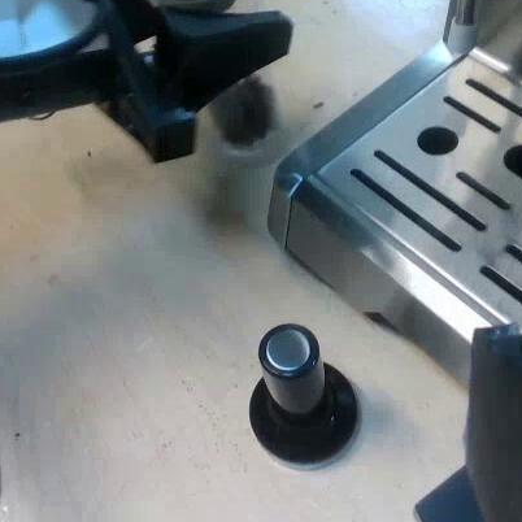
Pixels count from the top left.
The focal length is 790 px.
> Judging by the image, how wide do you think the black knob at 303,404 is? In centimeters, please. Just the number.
4.7
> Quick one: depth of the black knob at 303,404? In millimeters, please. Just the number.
340
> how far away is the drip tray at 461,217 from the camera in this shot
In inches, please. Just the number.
14.0
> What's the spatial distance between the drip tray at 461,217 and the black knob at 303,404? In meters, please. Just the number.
0.110
